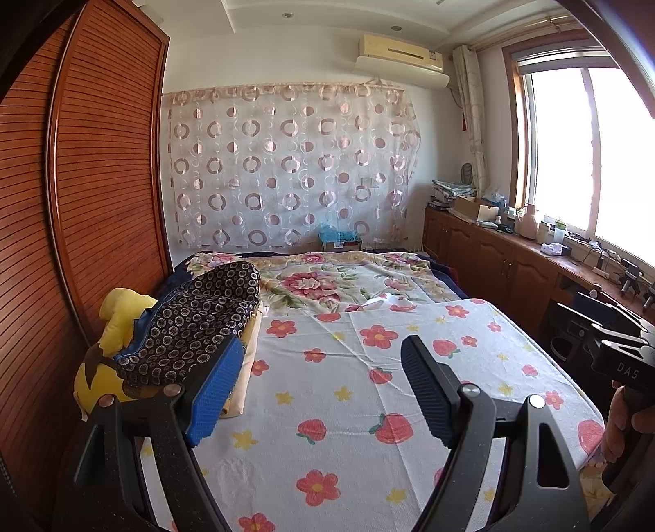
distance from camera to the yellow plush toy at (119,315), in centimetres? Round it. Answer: 43
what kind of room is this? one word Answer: Bedroom
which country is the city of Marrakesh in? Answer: Marrakesh is in Morocco.
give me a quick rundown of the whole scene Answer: A bed with fruit-and-flower print bedding fills the middle, with a yellow plush toy and a dark patterned cloth on its left side. Reddish-brown slatted wood doors stand on the left, and a cluttered wooden cabinet runs under a bright window on the right. An air conditioner is mounted high on the back wall above a sheer curtain, and black gripper parts show in the foreground.
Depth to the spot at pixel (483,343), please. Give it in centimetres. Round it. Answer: 38
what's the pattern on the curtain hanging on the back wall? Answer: rows of rings or circles
